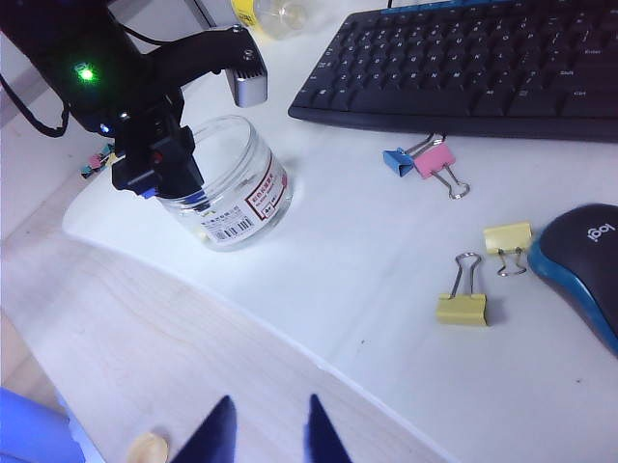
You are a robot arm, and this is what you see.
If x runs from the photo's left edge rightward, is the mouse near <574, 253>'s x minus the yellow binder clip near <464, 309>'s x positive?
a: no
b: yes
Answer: b
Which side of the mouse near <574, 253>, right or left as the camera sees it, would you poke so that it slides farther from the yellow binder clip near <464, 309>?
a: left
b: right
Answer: a
